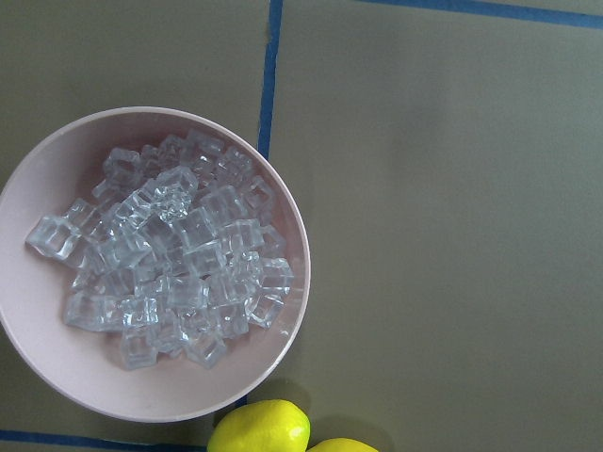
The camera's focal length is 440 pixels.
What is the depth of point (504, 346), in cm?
38.2
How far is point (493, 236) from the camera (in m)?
0.371
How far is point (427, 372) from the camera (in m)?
0.383
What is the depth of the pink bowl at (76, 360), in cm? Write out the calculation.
Actual size ≈ 20.0 cm
Edges: (154, 107), (154, 421)
Size in the image = 421 − 107 = 314 px
Distance from the camera = focal length × actual size / size in the image = 440 × 20.0 / 314 = 28.0 cm
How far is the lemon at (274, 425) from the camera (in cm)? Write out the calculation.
Actual size ≈ 7.6 cm
Edges: (217, 425), (309, 425)
Size in the image = 309 − 217 = 92 px
Distance from the camera = focal length × actual size / size in the image = 440 × 7.6 / 92 = 36.3 cm
